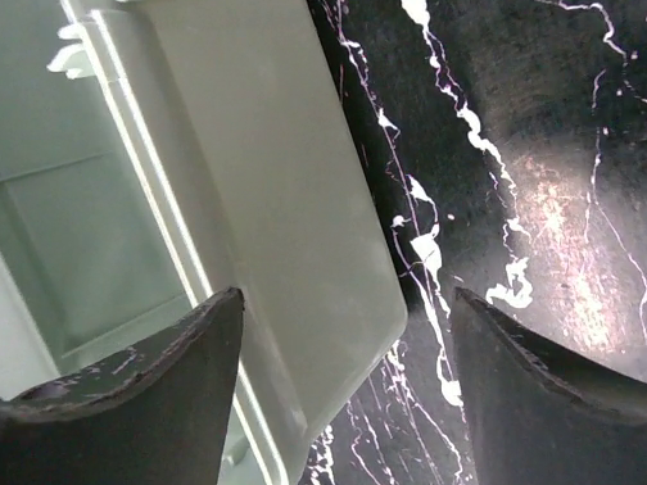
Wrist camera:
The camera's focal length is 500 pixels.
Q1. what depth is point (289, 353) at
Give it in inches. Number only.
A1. 7

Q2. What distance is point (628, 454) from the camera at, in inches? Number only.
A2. 2

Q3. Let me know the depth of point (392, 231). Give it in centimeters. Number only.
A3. 24

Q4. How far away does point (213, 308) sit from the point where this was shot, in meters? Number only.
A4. 0.12

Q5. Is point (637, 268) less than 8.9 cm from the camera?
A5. No

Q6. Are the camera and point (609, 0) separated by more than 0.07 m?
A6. Yes

